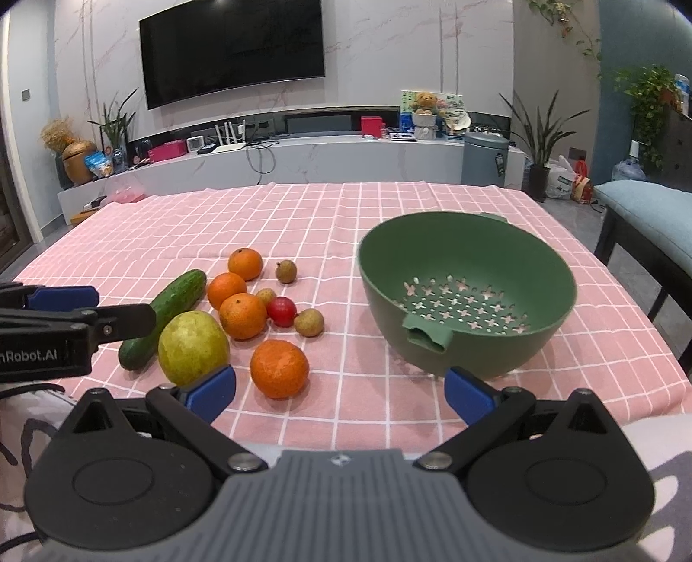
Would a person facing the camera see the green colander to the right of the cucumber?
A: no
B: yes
A
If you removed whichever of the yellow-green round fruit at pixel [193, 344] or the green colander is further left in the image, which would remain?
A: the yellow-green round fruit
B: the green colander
B
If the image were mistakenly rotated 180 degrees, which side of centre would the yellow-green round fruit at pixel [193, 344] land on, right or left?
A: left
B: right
B
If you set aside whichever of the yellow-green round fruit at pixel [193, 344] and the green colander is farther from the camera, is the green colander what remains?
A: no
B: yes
A
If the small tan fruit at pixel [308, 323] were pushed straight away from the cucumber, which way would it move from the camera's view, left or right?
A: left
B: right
B
